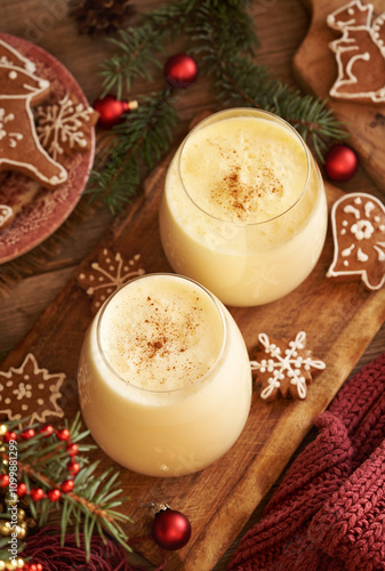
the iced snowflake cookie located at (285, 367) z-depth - 69.9 cm
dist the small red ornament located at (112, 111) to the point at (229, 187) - 13.6 cm
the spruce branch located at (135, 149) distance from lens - 75.6 cm
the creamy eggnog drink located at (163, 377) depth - 61.1 cm
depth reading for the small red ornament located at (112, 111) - 75.4 cm
